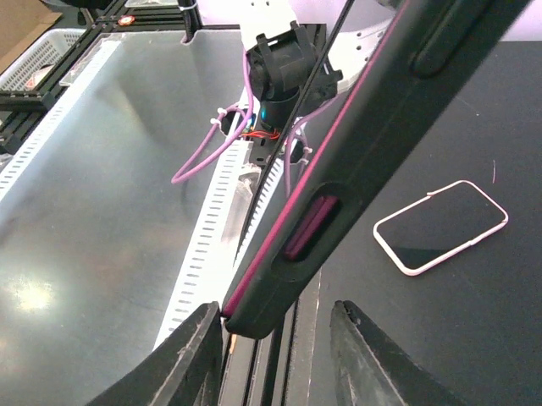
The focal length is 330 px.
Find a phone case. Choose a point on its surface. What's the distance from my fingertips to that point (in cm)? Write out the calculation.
Where the fingertips would meet: pixel (277, 319), depth: about 9.6 cm
Phone case: pixel (407, 271), depth: about 37.4 cm
Ahead = object depth - fingertip depth = 37.4 - 9.6 = 27.8 cm
Right of the fingertips: about 15.6 cm
Down from the fingertips: about 4.3 cm
Total distance = sqrt(ahead^2 + right^2 + down^2) = sqrt(27.8^2 + 15.6^2 + 4.3^2) = 32.2 cm
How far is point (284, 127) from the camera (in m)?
0.486
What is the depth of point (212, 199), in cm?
47.0
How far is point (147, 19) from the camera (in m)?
0.811
